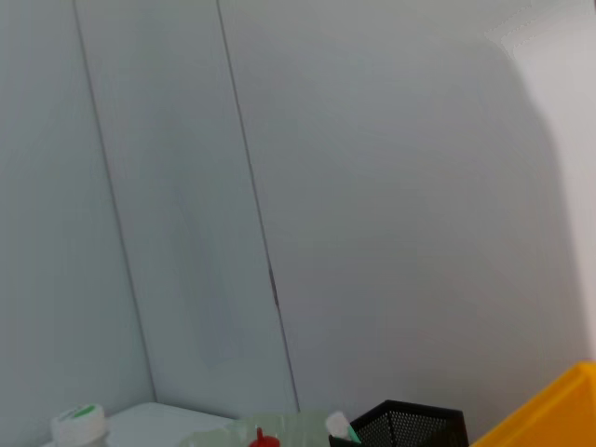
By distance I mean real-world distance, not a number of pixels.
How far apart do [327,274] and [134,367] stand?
0.517 meters

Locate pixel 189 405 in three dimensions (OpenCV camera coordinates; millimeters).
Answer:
(-183, 289, 907)

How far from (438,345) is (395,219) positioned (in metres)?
0.125

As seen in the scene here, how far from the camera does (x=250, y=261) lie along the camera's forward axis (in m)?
0.721

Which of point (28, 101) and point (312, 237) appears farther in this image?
point (28, 101)

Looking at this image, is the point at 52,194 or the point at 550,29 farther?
the point at 52,194

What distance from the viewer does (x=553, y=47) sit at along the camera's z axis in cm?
41.7

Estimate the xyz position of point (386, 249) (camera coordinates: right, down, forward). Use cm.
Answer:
(8.2, 2.4, 55.6)

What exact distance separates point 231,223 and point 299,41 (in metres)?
0.254

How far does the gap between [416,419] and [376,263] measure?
172 mm

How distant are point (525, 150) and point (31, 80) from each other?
2.572ft

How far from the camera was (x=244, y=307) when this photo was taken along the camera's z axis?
29.45 inches

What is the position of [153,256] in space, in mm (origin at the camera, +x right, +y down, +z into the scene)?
(-243, 51, 910)

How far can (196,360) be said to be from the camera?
0.867m

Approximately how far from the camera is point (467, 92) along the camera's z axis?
18.51 inches

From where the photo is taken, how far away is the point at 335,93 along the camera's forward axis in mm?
569

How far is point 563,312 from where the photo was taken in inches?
17.53

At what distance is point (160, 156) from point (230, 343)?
0.960ft

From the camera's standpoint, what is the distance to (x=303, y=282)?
0.654 metres

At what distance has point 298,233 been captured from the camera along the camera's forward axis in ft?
2.114

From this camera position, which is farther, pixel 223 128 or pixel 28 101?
pixel 28 101

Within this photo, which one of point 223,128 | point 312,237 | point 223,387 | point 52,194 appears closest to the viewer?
point 312,237

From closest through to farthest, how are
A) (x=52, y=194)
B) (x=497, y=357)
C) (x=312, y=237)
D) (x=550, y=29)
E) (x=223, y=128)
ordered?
(x=550, y=29) < (x=497, y=357) < (x=312, y=237) < (x=223, y=128) < (x=52, y=194)
